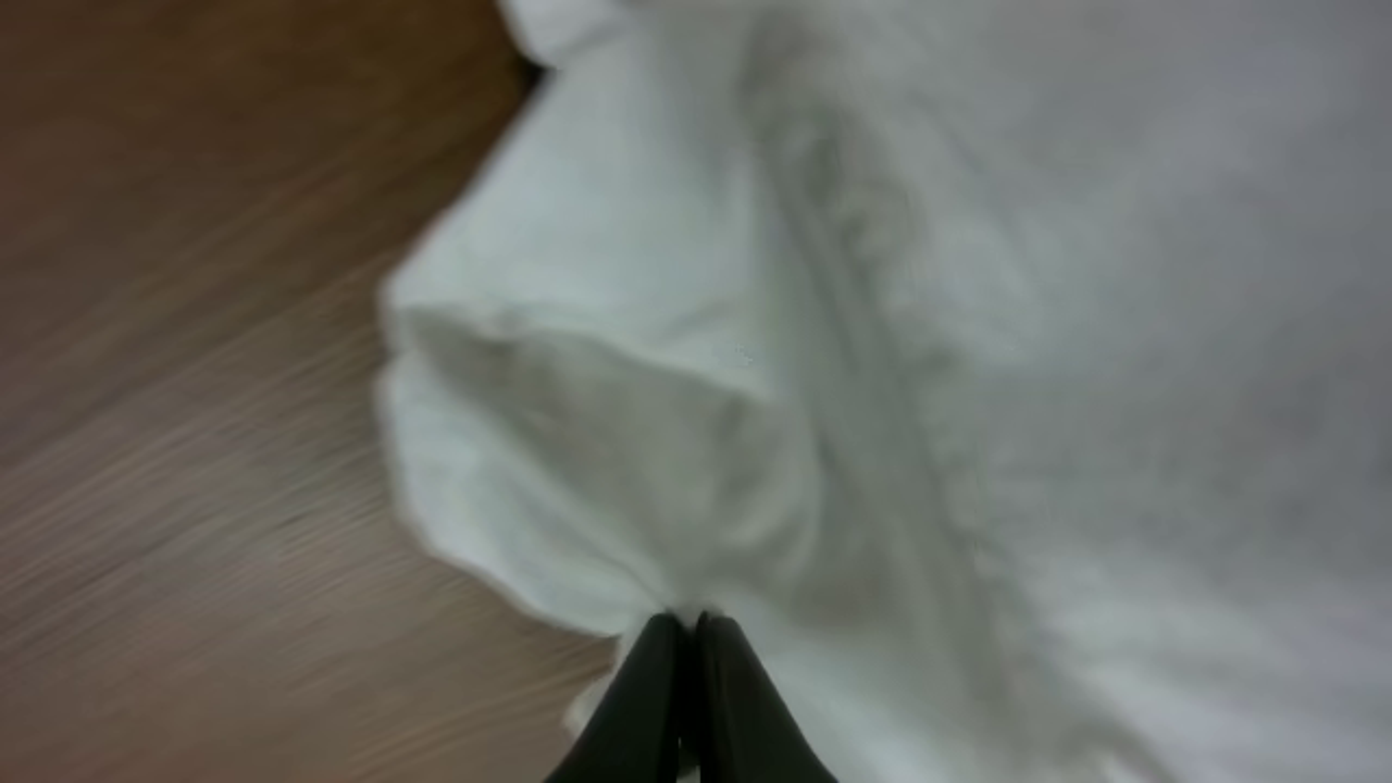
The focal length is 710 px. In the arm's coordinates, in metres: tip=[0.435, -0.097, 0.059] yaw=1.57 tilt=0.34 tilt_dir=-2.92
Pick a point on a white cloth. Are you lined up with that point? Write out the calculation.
White cloth: pixel (892, 303)
Going straight down, the gripper lands at: (713, 509)
Gap right in the image ≈ 0.038 m
Gap up in the image ≈ 0.048 m
Image right, in the arm's axes = (cos(yaw), sin(yaw)) = (cos(1.57), sin(1.57)) = (0.001, 1.000)
Image up, in the arm's axes = (-sin(yaw), cos(yaw)) = (-1.000, 0.001)
Move = gap right × image right + gap up × image up = 0.038 × (0.001, 1.000) + 0.048 × (-1.000, 0.001) = (-0.048, 0.038) m
Target = tip + move = (0.435, -0.097) + (-0.048, 0.038) = (0.387, -0.059) m
Distance to move = √((-0.048)² + 0.038²) = 0.061 m
Lined up (within 0.02 m)? 0.061 ≥ 0.02, so no
